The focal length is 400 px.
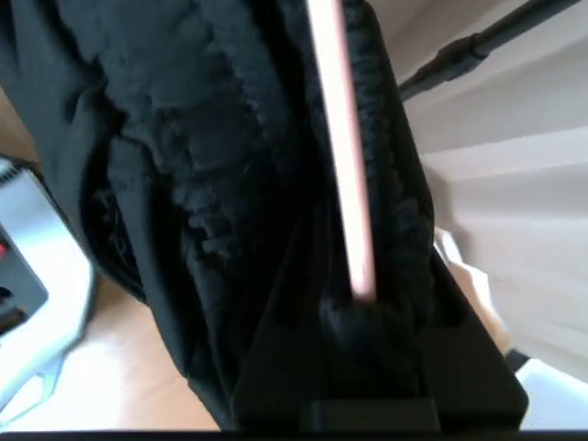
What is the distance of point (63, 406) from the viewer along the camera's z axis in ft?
3.387

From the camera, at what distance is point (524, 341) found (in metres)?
0.966

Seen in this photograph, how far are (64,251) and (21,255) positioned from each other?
0.078 metres

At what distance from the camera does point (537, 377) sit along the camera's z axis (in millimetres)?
870

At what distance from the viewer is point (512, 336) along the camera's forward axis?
39.60 inches

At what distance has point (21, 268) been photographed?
2.728 feet

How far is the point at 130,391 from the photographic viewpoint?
1.058 metres

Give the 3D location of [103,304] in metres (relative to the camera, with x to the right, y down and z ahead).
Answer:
(-0.481, 0.214, 1.039)

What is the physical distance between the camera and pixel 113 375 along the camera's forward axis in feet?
3.442

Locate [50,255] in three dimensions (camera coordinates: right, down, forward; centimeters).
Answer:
(-48.7, 7.1, 82.9)

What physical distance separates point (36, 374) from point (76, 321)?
15.0 cm

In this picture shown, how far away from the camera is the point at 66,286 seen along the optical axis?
2.760ft

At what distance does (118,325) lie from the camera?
1.048 meters

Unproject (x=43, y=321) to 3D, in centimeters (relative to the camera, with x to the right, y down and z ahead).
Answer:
(-51.0, 20.7, 84.2)

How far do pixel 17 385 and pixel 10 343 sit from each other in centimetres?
8.8

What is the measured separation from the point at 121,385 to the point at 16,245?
45.8cm

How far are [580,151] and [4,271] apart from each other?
1084 mm
